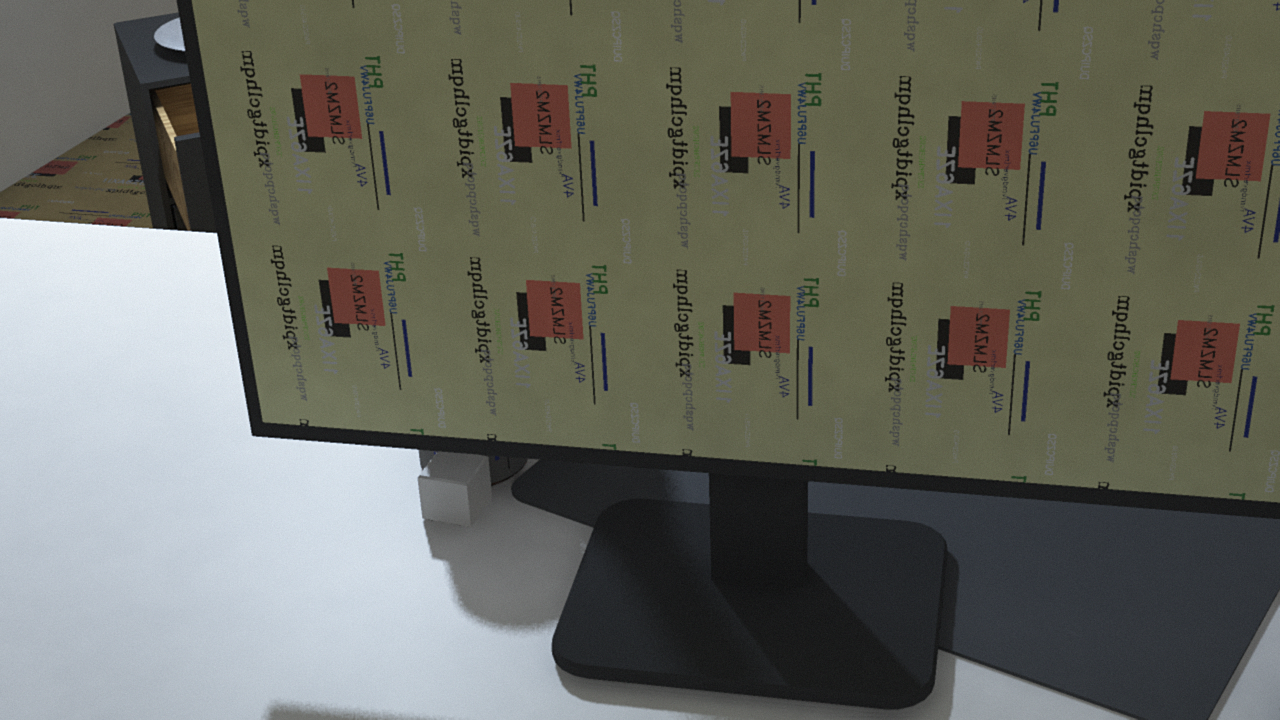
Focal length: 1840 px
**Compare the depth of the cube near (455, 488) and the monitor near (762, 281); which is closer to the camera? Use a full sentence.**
Between the cube near (455, 488) and the monitor near (762, 281), the one more in the foreground is the monitor.

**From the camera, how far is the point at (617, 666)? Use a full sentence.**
The point at (617, 666) sits 104.0 cm from the camera.

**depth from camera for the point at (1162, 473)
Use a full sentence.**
From the lens, the point at (1162, 473) is about 99.6 cm away.

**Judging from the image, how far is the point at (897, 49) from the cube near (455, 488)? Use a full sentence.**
A string stretched from the point at (897, 49) to the cube near (455, 488) would measure 43.0 cm.

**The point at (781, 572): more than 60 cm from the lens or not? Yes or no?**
Yes

